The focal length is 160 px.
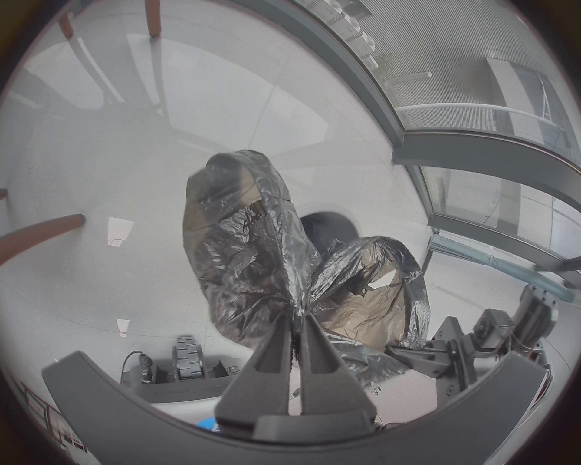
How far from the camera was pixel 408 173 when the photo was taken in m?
0.83

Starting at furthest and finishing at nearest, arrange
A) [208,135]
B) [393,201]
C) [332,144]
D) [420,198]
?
[420,198], [393,201], [332,144], [208,135]

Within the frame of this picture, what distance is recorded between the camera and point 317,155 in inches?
16.74

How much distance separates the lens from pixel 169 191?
25.9 centimetres

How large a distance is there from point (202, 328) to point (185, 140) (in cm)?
47.4

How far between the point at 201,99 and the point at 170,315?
505 mm

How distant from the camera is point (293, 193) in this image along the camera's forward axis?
0.43m

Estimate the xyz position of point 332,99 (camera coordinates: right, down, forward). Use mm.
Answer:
(133, -420, 394)

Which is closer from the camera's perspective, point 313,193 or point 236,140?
point 236,140

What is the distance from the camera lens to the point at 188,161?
26.3 cm

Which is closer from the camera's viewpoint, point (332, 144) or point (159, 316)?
point (159, 316)

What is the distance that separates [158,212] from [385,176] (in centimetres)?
86.6

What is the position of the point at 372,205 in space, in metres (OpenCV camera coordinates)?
(0.370, -0.124, 0.657)

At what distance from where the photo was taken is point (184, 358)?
26.9 centimetres

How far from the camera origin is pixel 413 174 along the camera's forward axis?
828 mm

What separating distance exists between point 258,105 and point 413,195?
120.0 centimetres

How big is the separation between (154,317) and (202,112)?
0.48 meters

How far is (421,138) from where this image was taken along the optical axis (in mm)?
536

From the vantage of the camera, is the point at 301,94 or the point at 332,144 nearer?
the point at 301,94

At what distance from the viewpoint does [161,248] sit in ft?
0.90

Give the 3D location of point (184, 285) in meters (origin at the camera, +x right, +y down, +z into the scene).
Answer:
(-0.250, 0.127, 0.320)

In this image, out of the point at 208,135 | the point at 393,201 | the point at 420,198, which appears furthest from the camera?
the point at 420,198

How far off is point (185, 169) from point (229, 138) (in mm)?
110
